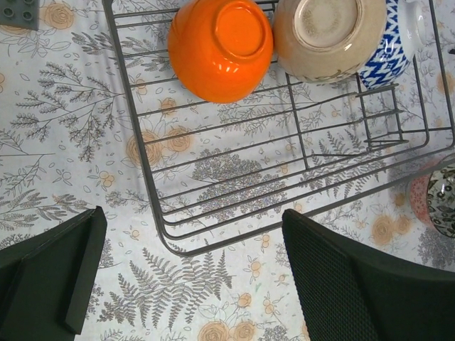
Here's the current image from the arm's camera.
For someone behind the camera facing the same way, is the beige bowl seen at column 327, row 30 on their right-hand side? Return JSON.

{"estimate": "yes"}

To move the beige bowl seen at column 327, row 30 farther from the middle of the picture, which way would it have to go, left or right? Return JSON.

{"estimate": "right"}

